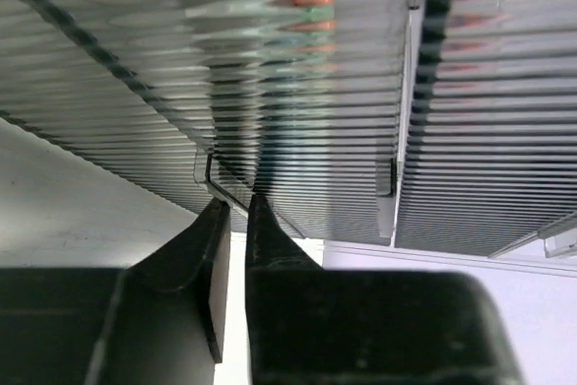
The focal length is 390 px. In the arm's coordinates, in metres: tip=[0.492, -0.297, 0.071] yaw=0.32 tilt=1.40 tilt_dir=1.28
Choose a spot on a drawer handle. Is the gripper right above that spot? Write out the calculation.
Drawer handle: at (220, 189)
Going straight down, the gripper lands at: (240, 203)
Gap right in the image ≈ -0.022 m
Gap up in the image ≈ 0.006 m
Image right, in the arm's axes = (cos(yaw), sin(yaw)) = (cos(0.32), sin(0.32)) = (0.949, 0.315)
Image up, in the arm's axes = (-sin(yaw), cos(yaw)) = (-0.315, 0.949)
Move = gap right · image right + gap up · image up = -0.022 · (0.949, 0.315) + 0.006 · (-0.315, 0.949) = (-0.023, -0.001) m
Goal = tip + move = (0.492, -0.297) + (-0.023, -0.001) = (0.469, -0.298) m
Length of the move = √((-0.023)² + (-0.001)²) = 0.023 m
Lined up (within 0.02 m)? 0.023 ≥ 0.02, so no
